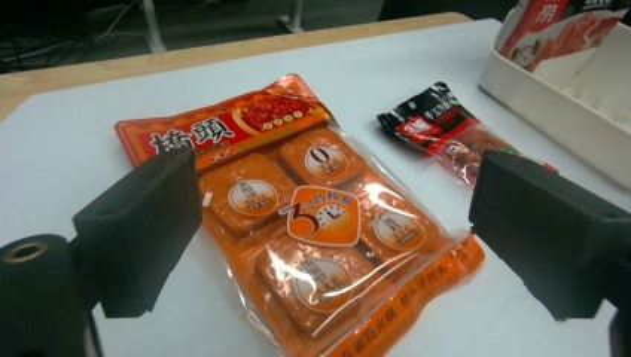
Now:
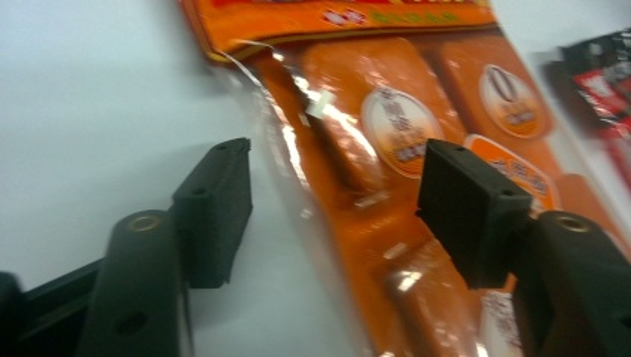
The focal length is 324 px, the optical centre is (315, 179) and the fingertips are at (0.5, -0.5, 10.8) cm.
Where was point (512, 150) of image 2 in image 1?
[328, 187]
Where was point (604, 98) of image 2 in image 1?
[422, 132]
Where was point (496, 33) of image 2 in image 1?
[322, 126]
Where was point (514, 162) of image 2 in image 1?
[329, 193]
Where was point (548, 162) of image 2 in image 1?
[354, 186]
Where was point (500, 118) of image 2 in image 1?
[319, 172]
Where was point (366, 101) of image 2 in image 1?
[231, 190]
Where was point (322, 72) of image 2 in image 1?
[207, 185]
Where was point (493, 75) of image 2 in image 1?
[313, 151]
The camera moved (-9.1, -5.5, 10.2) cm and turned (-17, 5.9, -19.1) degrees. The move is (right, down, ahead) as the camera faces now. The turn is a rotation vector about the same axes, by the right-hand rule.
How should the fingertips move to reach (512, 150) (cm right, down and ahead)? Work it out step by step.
Match in image 1: (328, 187)
Lens distortion: small
Without the rotation = (328, 187) rotated by (17, -5.9, 19.1) degrees = (308, 89)
Disparity in x = 308 - 512 = -204 px
Pixels from centre = 308 - 315 = -7 px
Depth = (focal length * move right - pixels from centre * move ahead) / disparity = (324 * (-9.1) - (-7) * 10.2) / (-204) = (-2948.4 - (-71.4)) / (-204) = -2877 / (-204) = 14.1 cm
Right of the camera = (x - centre x) * depth / focal length = (512 - 315) * 14.1 / 324 = 8.6 cm
Down from the camera = (y - centre y) * depth / focal length = (150 - 179) * 14.1 / 324 = -1.3 cm
From the fingertips = (right, down, depth) - fingertips = (8.6, -1.3, 14.1) - (0.5, -0.5, 10.8) = (8.1, -0.8, 3.3) cm
Between the fingers? no
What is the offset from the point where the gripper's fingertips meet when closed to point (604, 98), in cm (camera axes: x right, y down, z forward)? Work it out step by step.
Match in image 1: (422, 132)
Lens distortion: small
Without the rotation = (422, 132) rotated by (17, -5.9, 19.1) degrees = (419, 67)
Disparity in x = 419 - 604 = -185 px
Pixels from centre = 419 - 315 = 104 px
Depth = (focal length * move right - pixels from centre * move ahead) / disparity = (324 * (-9.1) - 104 * 10.2) / (-185) = (-2948.4 - 1060.8) / (-185) = -4009.2 / (-185) = 21.7 cm
Right of the camera ~ 19.6 cm
Down from the camera ~ -5.4 cm
From the fingertips = (right, down, depth) - fingertips = (19.6, -5.4, 21.7) - (0.5, -0.5, 10.8) = (19.1, -4.9, 10.9) cm
Between the fingers? no
